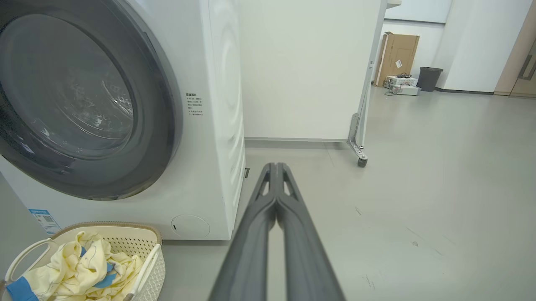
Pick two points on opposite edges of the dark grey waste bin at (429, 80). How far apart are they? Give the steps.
Physical size ≈ 27.0 cm
Edges: (427, 90), (432, 68)
Apparent size = √((432 − 427)² + (90 − 68)²) = 23 px
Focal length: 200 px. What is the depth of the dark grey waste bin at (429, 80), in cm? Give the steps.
Depth = focal length × physical size / apparent size = 200 × 27.0 / 23 = 234.8 cm
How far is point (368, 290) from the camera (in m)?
0.52
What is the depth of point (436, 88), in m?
2.57
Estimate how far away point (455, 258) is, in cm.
58.7
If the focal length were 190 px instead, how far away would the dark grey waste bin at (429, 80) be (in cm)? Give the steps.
Depth = focal length × physical size / apparent size = 190 × 27.0 / 23 = 223.0 cm
